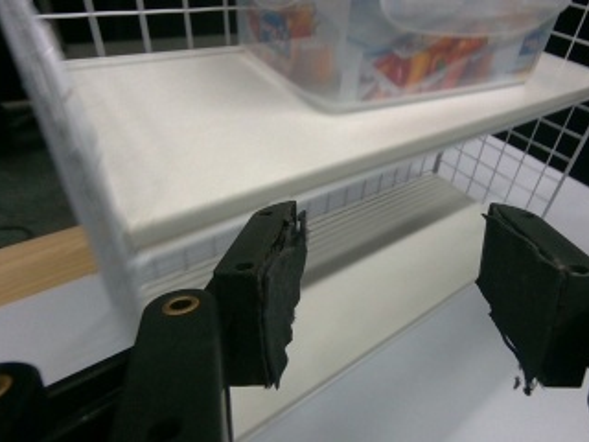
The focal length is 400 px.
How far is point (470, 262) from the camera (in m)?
0.405
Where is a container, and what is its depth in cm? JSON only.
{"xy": [398, 46], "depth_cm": 19.8}
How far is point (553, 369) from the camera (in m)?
0.079
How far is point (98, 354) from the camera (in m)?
0.290
